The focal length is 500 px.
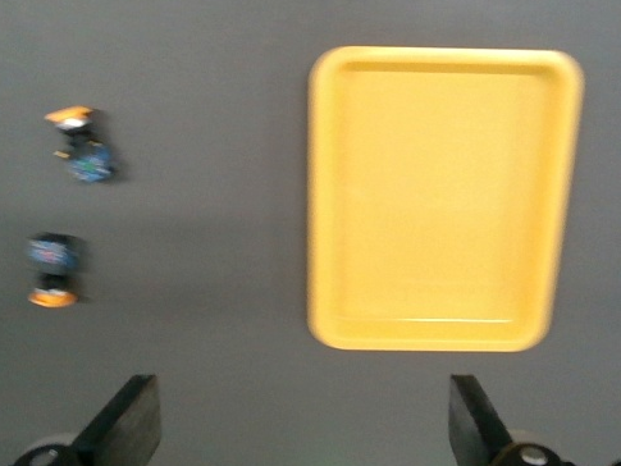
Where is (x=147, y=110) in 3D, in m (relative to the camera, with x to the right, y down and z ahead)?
(-0.174, -0.131, 0.533)

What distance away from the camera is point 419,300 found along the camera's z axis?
581mm

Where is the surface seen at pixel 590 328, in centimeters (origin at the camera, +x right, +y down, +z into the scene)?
(33.7, 11.5, 58.3)

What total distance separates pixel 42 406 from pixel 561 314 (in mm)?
662

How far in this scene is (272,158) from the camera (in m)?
0.540

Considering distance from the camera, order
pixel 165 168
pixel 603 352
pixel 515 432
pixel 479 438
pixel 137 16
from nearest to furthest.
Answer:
pixel 479 438 → pixel 137 16 → pixel 165 168 → pixel 603 352 → pixel 515 432

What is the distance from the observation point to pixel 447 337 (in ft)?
1.879

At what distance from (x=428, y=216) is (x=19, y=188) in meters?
0.462

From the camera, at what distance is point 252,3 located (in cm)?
49.3

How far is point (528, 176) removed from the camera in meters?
0.527

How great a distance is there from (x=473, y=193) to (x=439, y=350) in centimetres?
18.4

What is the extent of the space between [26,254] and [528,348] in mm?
610

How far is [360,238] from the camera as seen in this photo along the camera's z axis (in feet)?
1.834

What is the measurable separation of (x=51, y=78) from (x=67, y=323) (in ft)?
0.950

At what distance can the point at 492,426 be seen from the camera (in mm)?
118

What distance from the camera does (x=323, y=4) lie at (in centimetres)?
48.9

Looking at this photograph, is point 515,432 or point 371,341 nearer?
point 371,341

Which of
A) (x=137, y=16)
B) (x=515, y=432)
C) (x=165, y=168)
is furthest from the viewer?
(x=515, y=432)

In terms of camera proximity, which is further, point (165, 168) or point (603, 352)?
point (603, 352)

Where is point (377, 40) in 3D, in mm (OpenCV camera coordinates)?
(68, -196, 496)

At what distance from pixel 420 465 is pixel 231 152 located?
1.550 feet

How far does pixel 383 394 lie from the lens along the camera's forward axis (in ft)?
2.053

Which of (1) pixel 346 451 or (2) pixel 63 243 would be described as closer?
(2) pixel 63 243
